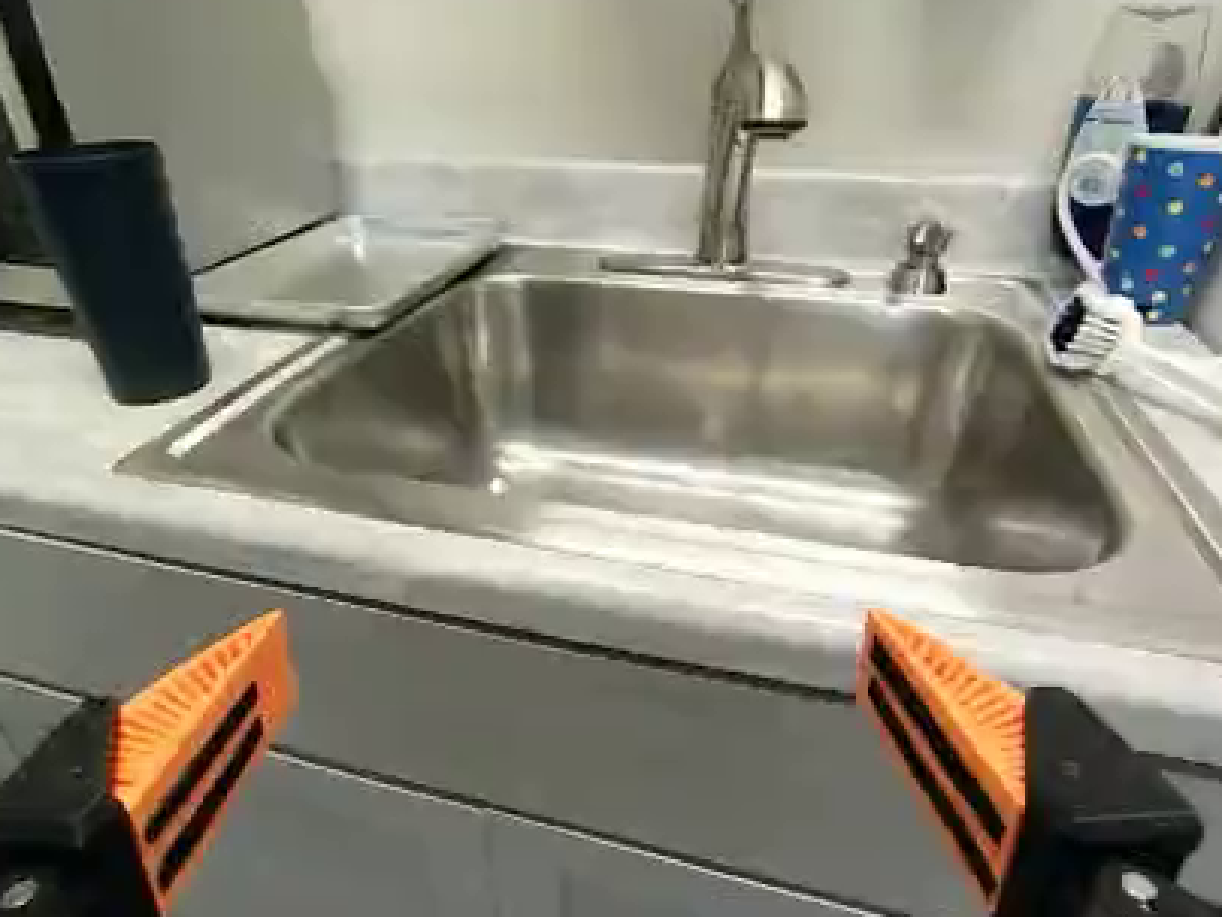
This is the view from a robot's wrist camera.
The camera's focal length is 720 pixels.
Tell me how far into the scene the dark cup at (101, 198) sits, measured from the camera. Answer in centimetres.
~44.9 cm.
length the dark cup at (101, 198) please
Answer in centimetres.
~17.0 cm.
